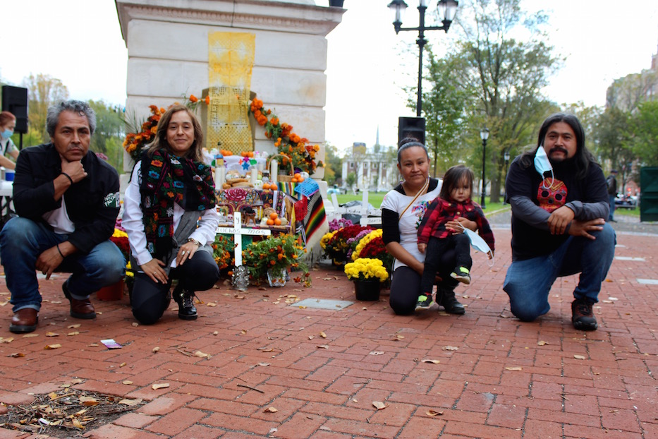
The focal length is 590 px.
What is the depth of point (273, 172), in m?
7.938
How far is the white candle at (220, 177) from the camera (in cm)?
770.3
